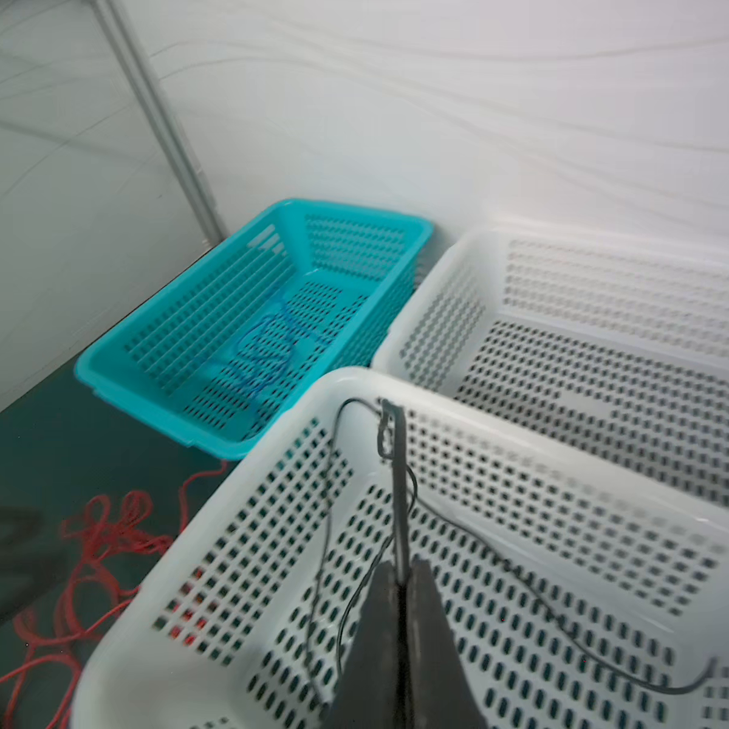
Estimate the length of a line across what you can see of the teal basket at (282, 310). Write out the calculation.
Actual size: about 36.2 cm
Edges: (139, 419), (411, 217)
Size in the image = sqrt((411 - 139)^2 + (419 - 217)^2) = 339 px
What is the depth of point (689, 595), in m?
0.27
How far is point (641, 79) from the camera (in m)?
0.34
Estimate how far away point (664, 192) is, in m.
0.38
